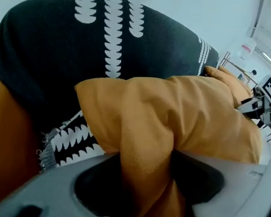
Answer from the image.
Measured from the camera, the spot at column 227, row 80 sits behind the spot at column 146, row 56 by 20 cm.
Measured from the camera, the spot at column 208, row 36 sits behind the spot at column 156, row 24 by 24 cm.
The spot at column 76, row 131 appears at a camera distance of 20 cm.
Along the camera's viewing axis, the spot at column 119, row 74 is 26 cm out.
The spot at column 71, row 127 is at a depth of 20 cm.
